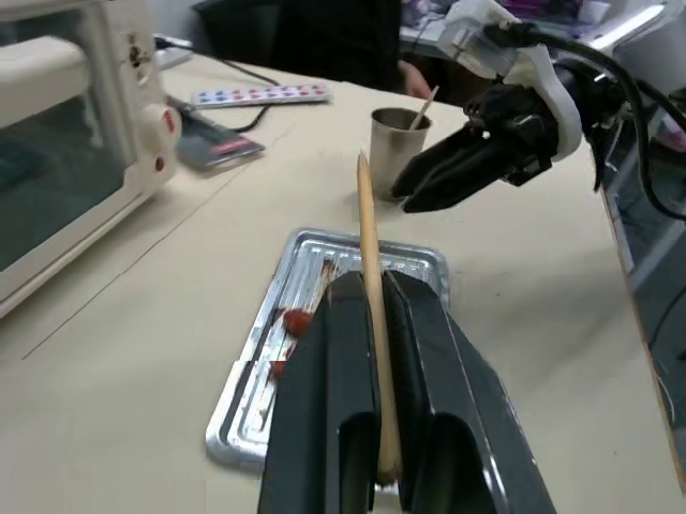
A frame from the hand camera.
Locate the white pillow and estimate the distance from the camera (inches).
not in this picture
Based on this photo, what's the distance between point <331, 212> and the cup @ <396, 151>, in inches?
3.6
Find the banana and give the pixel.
no banana in this image
